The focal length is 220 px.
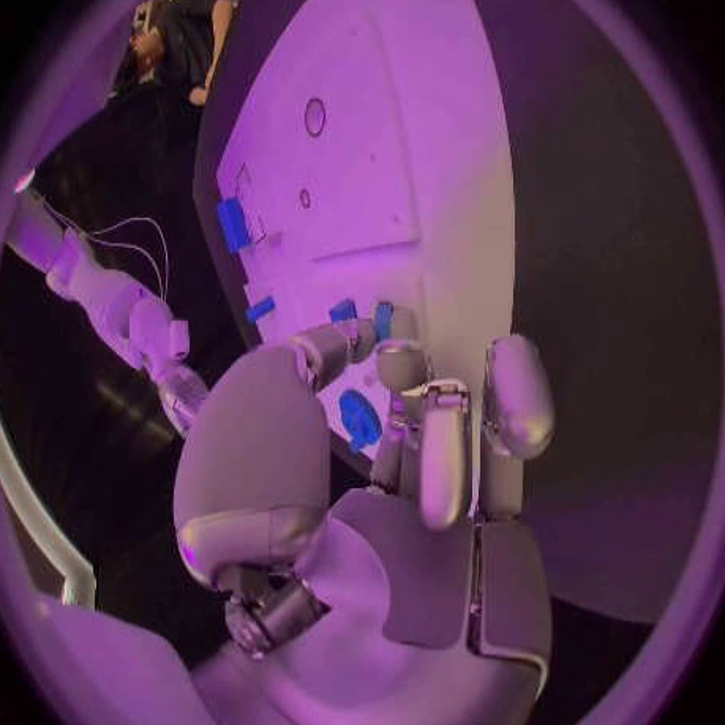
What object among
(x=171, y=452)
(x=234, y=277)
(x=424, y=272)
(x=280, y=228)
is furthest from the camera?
(x=171, y=452)

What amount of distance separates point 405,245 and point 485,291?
0.05 metres

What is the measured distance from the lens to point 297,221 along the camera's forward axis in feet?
0.55

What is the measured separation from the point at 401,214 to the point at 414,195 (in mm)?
11

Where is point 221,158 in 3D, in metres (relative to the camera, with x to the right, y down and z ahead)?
(-0.212, -0.250, 0.227)

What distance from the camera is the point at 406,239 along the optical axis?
0.11 m

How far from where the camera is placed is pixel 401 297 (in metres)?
0.13

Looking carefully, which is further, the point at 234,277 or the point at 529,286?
the point at 234,277

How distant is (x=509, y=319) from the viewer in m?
0.10

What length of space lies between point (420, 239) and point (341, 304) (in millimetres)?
72

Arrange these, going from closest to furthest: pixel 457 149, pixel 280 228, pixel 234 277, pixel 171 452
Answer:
pixel 457 149 < pixel 280 228 < pixel 234 277 < pixel 171 452

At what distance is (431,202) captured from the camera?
9.7 cm

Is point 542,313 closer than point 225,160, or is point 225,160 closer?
point 542,313

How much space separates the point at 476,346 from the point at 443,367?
0.091 feet

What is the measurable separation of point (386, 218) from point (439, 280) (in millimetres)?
42

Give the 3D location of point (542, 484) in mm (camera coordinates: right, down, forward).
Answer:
(140, 75, 120)

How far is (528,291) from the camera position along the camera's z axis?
85 millimetres

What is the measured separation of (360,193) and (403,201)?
0.095ft

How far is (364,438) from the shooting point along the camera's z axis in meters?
0.23

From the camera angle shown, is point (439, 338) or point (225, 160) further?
point (225, 160)

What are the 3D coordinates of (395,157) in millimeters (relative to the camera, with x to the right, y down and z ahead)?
(18, -86, 92)

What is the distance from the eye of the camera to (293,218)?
17.0cm

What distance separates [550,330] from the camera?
83mm
